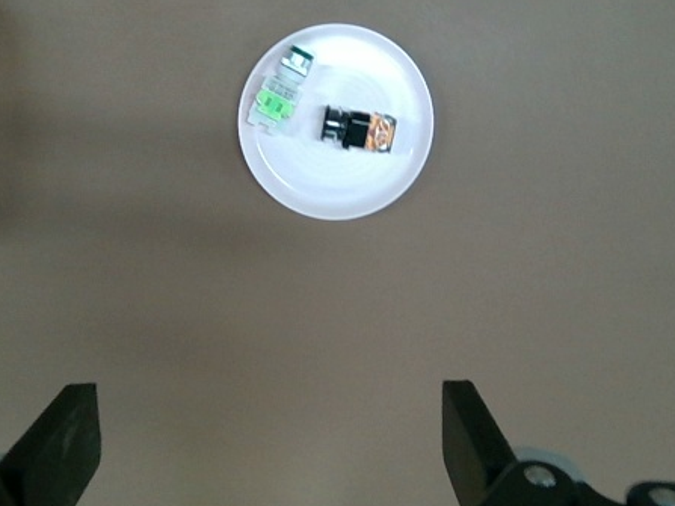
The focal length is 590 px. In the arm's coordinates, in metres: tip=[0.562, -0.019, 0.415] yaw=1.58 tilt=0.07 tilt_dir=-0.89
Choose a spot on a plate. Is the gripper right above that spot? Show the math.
Plate: at (329, 182)
Where the gripper would land: (315, 175)
Gap right in the picture ≈ 0.014 m
Gap up in the picture ≈ -0.006 m
Picture right, in the arm's axes = (cos(yaw), sin(yaw)) = (cos(1.58), sin(1.58)) = (-0.009, 1.000)
Picture up, in the arm's axes = (-sin(yaw), cos(yaw)) = (-1.000, -0.009)
Move = gap right * picture right + gap up * picture up = 0.014 * (-0.009, 1.000) + (-0.006) * (-1.000, -0.009) = (0.006, 0.014) m
Target = tip + move = (0.562, -0.019) + (0.006, 0.014) = (0.568, -0.005) m
Distance to move = sqrt(0.006^2 + 0.014^2) = 0.015 m
Lined up (within 0.02 m)? 0.015 < 0.02, so yes
